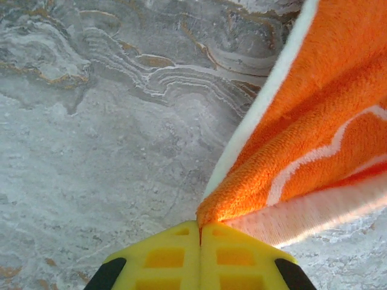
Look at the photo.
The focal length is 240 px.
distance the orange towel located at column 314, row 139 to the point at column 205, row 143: 5.0 centimetres
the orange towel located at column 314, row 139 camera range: 10.7 centimetres
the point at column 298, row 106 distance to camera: 10.7 centimetres
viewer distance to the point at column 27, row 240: 9.4 centimetres
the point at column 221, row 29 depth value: 11.7 centimetres
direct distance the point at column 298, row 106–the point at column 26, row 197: 12.1 centimetres
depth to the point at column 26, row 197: 9.4 centimetres
